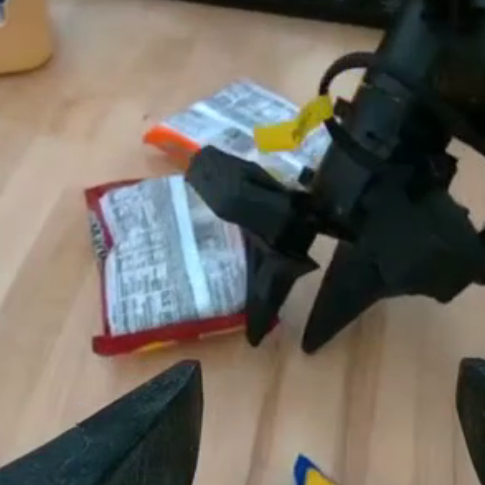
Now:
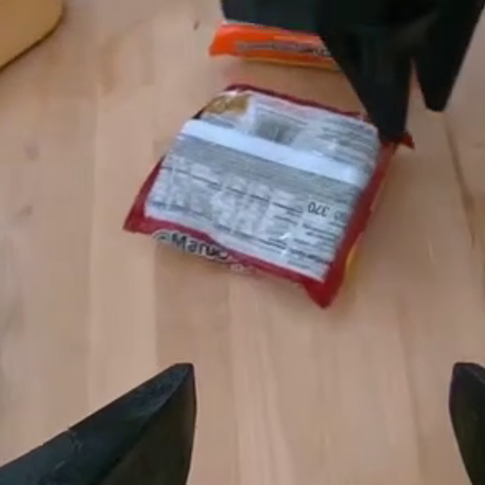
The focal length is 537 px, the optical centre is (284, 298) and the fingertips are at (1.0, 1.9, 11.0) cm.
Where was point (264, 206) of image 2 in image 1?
[148, 263]
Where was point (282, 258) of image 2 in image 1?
[114, 302]
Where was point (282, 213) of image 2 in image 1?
[150, 278]
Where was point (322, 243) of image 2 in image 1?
[140, 318]
